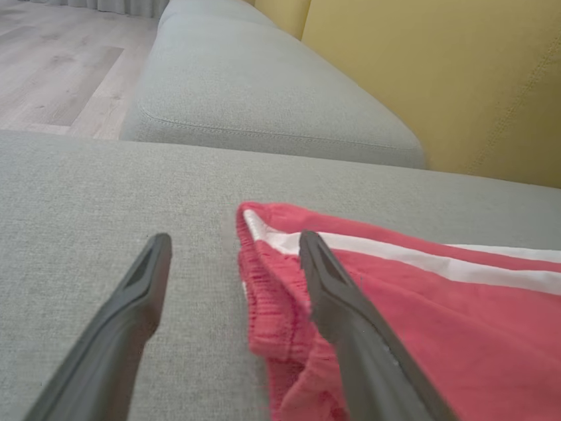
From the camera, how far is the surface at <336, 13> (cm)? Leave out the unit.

115.7

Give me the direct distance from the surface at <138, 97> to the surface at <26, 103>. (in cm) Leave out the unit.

93.2

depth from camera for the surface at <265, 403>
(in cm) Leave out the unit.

15.2

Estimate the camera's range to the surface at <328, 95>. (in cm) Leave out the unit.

67.2

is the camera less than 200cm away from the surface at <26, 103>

Yes.

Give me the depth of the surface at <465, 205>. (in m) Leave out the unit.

0.372

